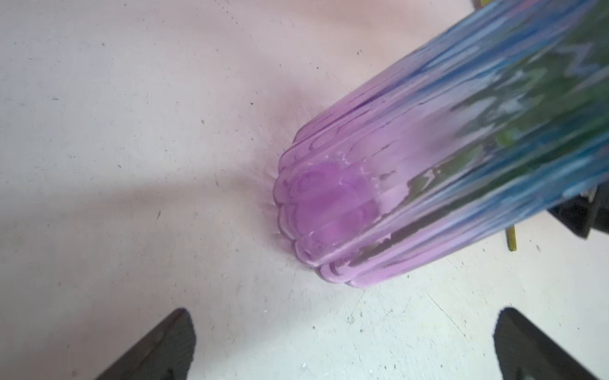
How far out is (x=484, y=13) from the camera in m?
0.091

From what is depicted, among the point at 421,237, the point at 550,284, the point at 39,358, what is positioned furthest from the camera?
the point at 550,284

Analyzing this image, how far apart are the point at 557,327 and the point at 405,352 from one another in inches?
7.61

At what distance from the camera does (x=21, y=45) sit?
0.572ft

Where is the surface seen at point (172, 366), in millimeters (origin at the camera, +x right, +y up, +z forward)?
(-35, -44, 96)

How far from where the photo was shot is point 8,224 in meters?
0.157

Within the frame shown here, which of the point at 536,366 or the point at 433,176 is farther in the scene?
the point at 433,176

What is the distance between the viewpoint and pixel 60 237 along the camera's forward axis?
163 mm

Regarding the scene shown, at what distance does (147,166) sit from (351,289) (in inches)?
5.64

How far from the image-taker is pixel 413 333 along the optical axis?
227mm

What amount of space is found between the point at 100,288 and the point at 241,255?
0.065 metres

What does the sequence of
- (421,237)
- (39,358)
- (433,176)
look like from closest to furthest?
(433,176), (421,237), (39,358)

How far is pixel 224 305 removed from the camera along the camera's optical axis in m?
0.184

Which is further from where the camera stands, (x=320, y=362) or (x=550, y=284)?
(x=550, y=284)

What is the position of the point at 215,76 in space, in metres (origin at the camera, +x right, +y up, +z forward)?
(-0.059, 0.073, 0.214)

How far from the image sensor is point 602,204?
0.509 ft

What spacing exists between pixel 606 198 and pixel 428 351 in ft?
0.484

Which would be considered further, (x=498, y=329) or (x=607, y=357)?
(x=607, y=357)

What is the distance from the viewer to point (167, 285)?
0.575ft

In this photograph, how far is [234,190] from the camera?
7.86 inches

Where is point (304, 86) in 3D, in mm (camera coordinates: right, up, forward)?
(1, 78, 243)

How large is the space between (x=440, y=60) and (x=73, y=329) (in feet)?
0.610

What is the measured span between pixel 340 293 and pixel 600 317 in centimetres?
33.5
